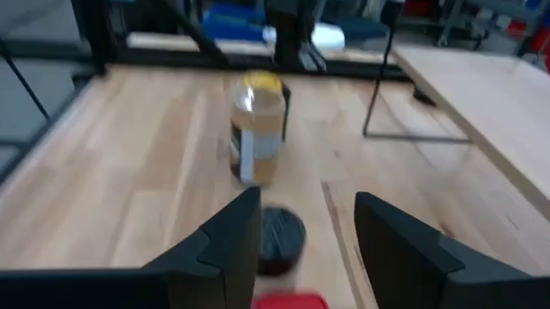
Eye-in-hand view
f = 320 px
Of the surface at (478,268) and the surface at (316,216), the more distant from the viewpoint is the surface at (316,216).
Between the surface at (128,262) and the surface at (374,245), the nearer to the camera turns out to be the surface at (374,245).
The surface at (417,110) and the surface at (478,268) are sixty-one centimetres apart.
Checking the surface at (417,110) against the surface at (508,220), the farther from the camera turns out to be the surface at (417,110).
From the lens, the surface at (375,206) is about nine centimetres away.
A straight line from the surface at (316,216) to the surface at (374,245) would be twenty-nine centimetres long.
